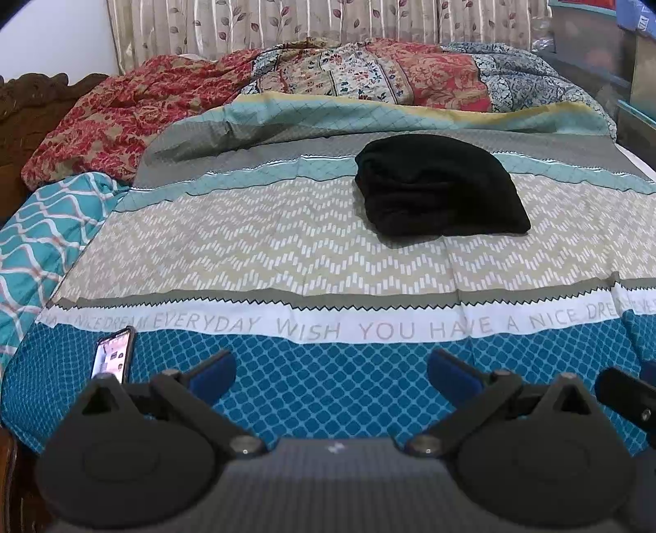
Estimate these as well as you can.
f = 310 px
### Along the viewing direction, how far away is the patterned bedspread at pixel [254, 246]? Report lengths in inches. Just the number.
15.4

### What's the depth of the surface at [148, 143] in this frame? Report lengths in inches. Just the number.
25.8

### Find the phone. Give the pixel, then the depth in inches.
[113, 355], 11.2 in

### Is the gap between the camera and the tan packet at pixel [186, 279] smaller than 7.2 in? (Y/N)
not found

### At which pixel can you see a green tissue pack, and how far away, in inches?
green tissue pack not visible

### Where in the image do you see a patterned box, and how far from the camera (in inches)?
not in frame

